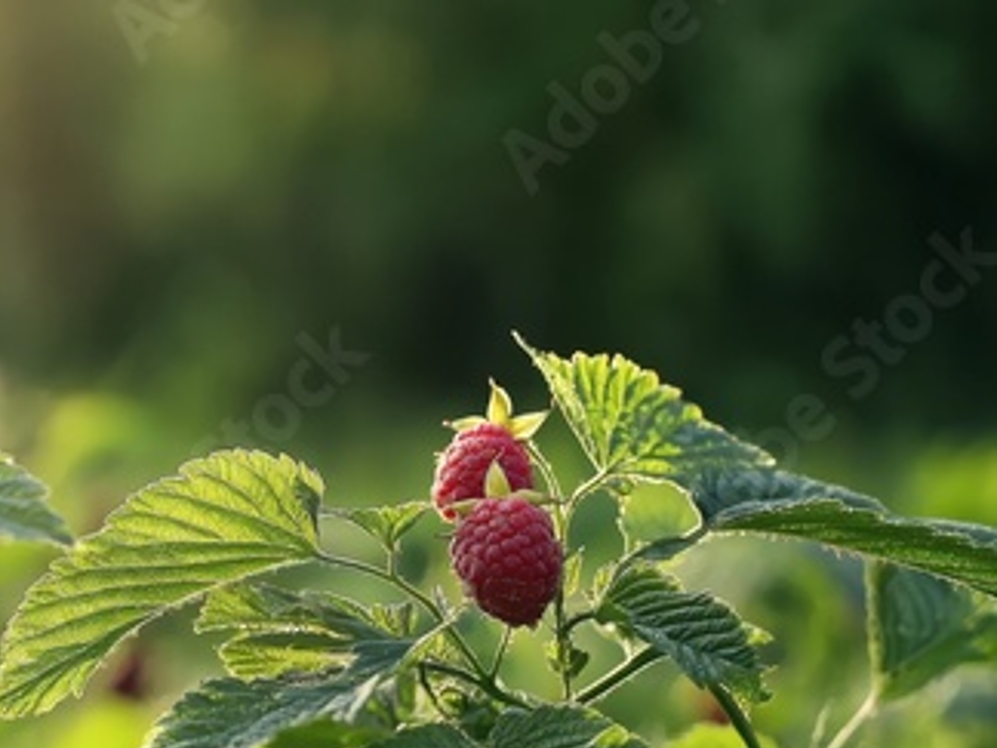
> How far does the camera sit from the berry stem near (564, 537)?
Approximately 25.2 inches
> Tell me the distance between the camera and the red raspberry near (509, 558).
Approximately 24.3 inches
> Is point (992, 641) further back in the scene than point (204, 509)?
Yes
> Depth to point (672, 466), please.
Approximately 25.2 inches
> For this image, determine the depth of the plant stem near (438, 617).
Approximately 24.5 inches
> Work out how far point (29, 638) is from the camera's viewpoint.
Approximately 24.3 inches
